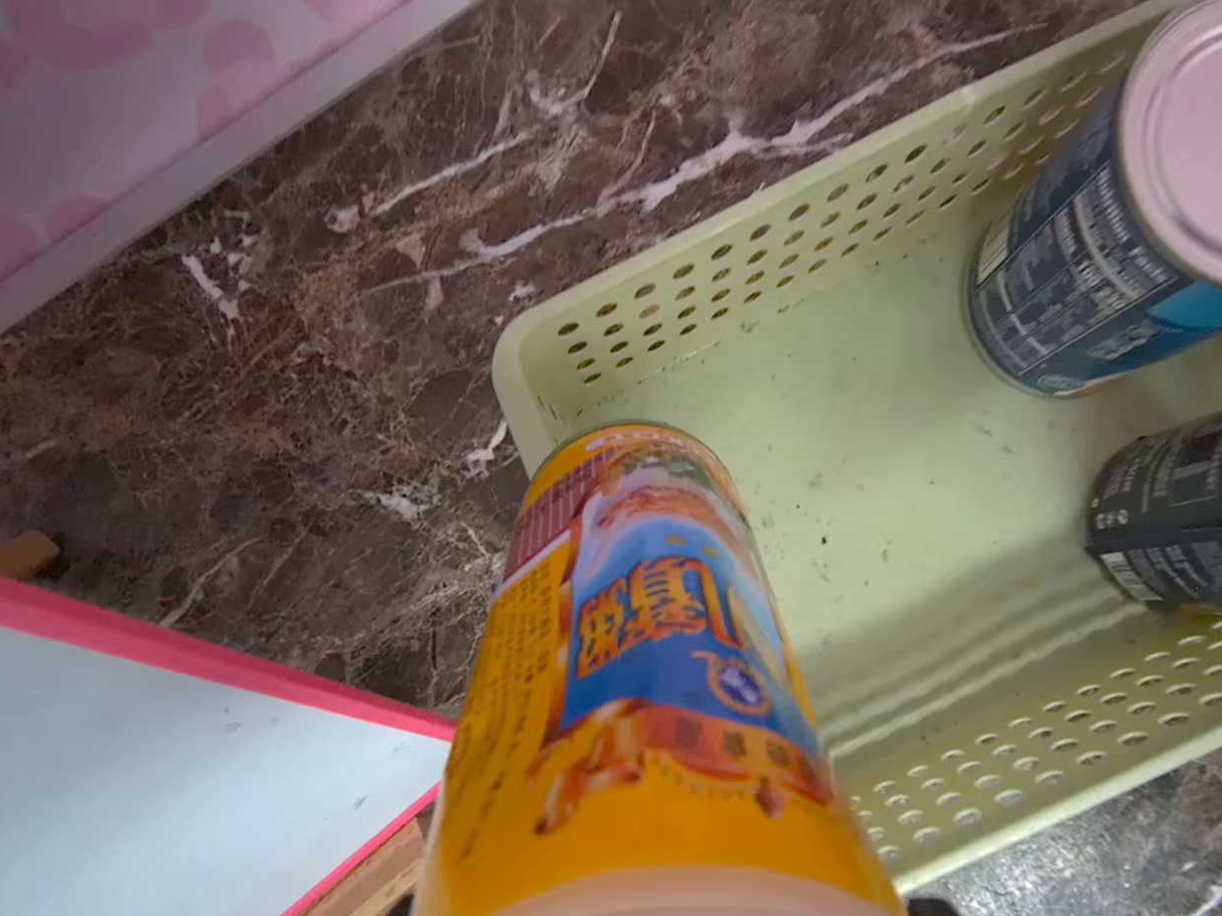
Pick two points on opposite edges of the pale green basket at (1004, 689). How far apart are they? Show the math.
Physical span ≈ 20.9 cm
Opposite edges: (880, 131), (1176, 765)
Span in pixels = √((1176 − 880)² + (765 − 131)²) = 700 px
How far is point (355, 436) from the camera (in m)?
0.312
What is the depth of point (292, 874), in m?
0.232
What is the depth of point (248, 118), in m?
0.325
